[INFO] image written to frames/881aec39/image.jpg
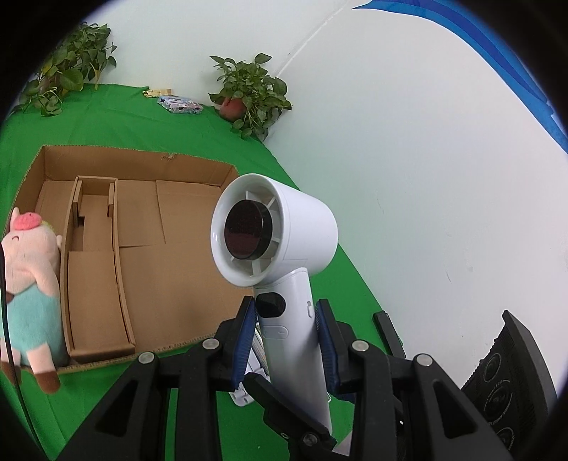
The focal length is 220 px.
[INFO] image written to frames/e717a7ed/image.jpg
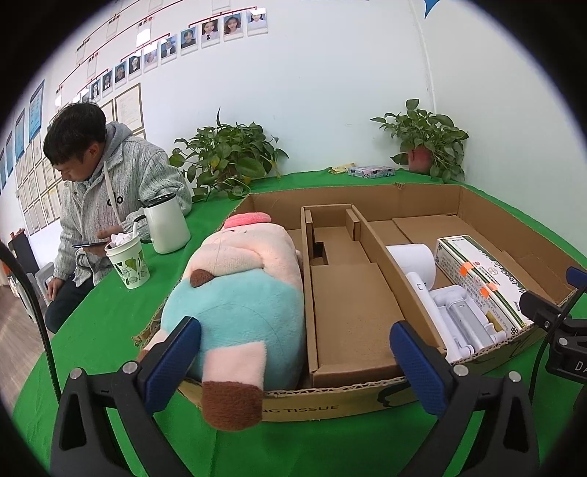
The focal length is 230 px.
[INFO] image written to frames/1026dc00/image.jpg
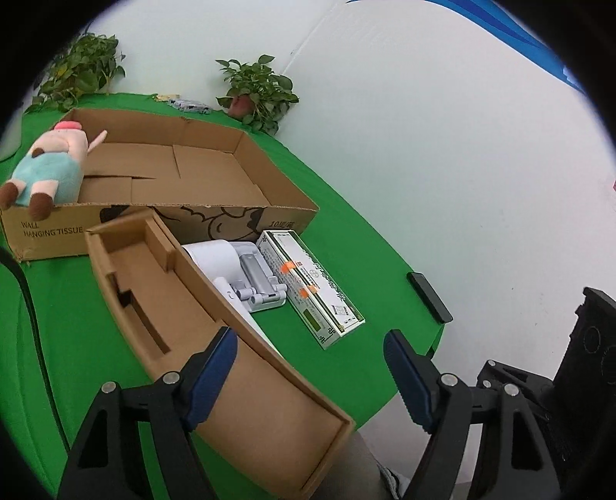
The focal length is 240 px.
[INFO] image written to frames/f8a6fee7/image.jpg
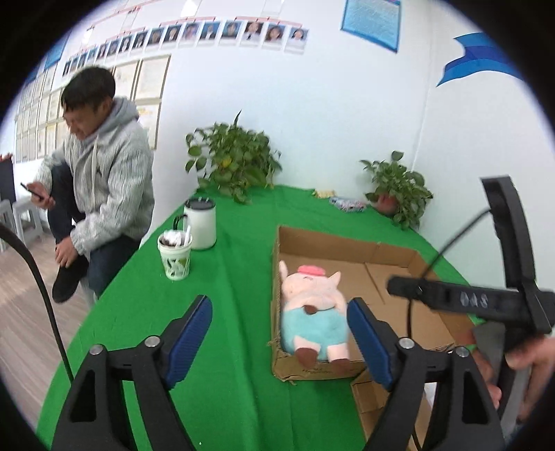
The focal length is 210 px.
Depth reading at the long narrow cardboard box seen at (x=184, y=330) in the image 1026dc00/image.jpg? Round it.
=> 15 centimeters
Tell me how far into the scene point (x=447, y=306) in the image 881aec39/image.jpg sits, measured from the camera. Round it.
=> 47 centimeters
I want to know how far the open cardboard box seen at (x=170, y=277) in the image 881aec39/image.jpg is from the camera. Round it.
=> 28 centimeters
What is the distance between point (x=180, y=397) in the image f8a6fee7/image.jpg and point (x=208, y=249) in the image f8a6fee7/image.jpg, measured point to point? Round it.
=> 34 centimeters
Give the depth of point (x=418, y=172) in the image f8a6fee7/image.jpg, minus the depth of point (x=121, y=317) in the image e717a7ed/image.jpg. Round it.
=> 75 centimeters
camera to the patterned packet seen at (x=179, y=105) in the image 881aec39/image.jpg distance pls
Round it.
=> 61 centimeters
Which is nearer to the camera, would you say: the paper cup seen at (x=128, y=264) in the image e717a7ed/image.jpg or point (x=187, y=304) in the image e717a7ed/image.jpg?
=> point (x=187, y=304) in the image e717a7ed/image.jpg
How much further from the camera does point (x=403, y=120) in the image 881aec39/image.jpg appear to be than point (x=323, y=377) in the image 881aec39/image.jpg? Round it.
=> 42 centimeters
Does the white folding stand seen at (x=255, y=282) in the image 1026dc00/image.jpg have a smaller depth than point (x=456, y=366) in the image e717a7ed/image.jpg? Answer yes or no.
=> no
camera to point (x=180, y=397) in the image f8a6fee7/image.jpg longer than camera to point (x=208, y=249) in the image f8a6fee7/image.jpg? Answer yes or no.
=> no
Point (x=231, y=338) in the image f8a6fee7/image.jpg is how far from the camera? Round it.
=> 28 centimeters
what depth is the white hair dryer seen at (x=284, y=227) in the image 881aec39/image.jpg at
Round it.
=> 9 centimeters
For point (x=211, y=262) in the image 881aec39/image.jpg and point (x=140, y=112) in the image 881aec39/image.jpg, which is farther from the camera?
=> point (x=140, y=112) in the image 881aec39/image.jpg
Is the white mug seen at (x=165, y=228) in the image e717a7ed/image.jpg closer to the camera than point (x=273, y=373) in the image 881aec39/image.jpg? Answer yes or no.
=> no
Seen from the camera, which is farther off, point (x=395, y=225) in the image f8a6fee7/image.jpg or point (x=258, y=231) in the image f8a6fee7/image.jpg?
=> point (x=395, y=225) in the image f8a6fee7/image.jpg
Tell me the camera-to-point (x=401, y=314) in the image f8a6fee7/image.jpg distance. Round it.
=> 39 centimeters
